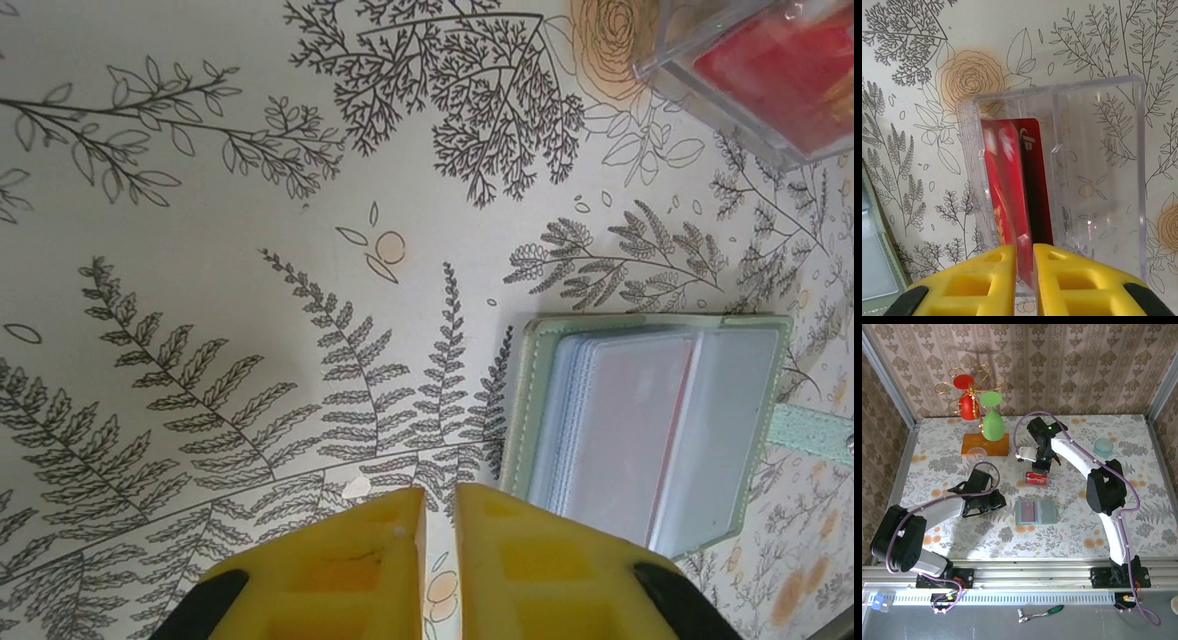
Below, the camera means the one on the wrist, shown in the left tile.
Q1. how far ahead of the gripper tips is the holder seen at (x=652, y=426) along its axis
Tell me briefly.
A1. 6.7 cm in the pointing direction.

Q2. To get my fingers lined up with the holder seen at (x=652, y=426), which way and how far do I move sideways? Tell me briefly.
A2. About 7.0 cm to the right, I think.

